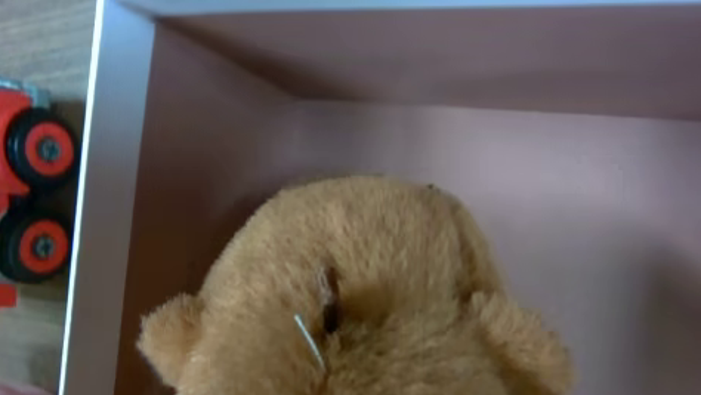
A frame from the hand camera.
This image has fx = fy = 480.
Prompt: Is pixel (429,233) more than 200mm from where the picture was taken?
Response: No

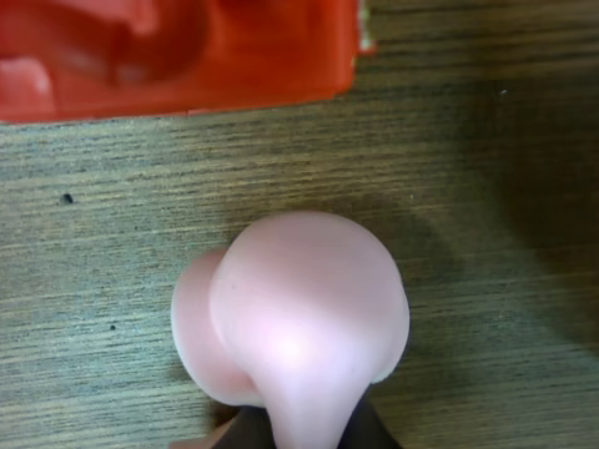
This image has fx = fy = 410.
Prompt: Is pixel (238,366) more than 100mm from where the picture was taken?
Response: No

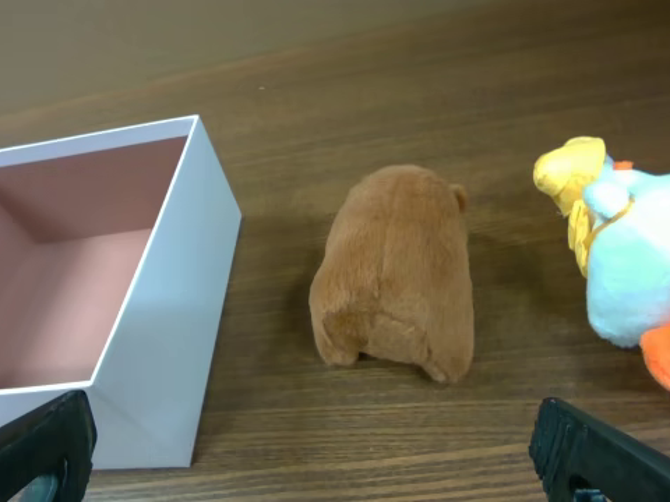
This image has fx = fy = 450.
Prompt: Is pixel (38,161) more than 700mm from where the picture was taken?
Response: No

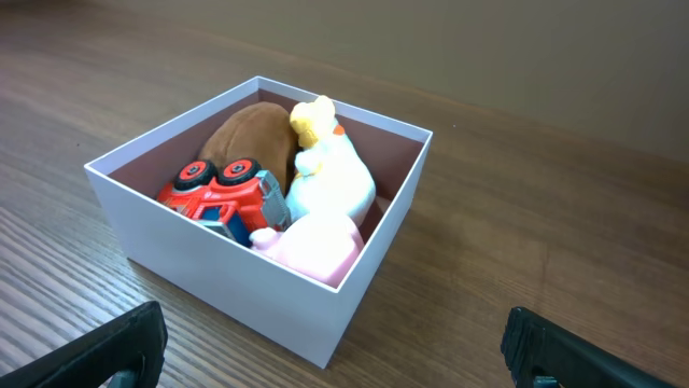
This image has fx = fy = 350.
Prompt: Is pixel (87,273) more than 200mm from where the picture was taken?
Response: Yes

